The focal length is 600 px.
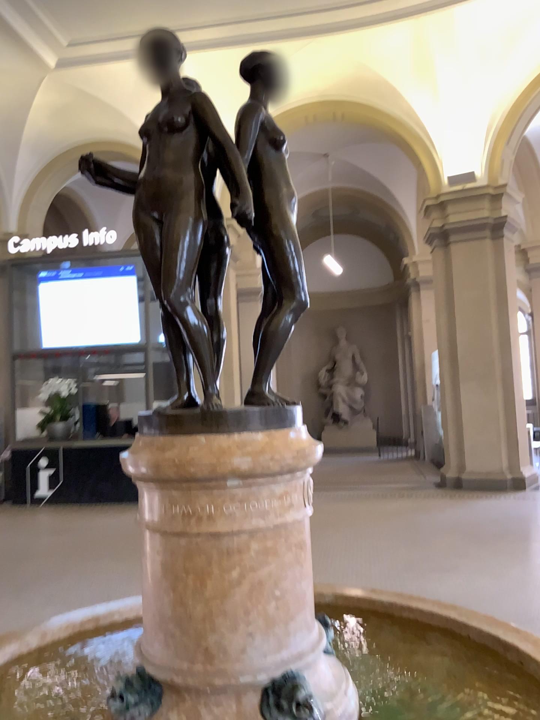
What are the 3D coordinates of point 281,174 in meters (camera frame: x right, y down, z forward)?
(0.03, -0.49, 1.60)

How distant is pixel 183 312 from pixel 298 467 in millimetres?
472

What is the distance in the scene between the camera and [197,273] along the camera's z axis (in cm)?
173

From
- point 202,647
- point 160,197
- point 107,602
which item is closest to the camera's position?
point 202,647

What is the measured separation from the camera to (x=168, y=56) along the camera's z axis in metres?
1.48

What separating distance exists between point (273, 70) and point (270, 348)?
773mm

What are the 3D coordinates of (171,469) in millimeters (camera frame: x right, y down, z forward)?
(-231, 259, 1387)

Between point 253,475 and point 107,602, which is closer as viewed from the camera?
point 253,475

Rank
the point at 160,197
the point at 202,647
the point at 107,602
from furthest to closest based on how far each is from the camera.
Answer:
the point at 107,602, the point at 160,197, the point at 202,647

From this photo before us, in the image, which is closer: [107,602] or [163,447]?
[163,447]

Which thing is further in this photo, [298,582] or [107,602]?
[107,602]

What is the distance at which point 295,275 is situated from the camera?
1.54m

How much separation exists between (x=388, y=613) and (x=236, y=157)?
1700 mm

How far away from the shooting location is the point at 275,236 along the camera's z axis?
1.55 meters

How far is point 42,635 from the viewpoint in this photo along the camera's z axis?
2088 mm

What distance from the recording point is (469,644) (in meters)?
1.99

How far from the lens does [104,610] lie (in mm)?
2260

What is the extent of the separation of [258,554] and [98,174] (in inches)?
42.9

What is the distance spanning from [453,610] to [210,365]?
4.26 feet

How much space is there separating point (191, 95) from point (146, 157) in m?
0.20

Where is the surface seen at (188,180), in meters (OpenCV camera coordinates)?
(-0.20, -0.44, 1.47)

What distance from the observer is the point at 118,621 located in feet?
7.29

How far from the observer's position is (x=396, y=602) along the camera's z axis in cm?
221
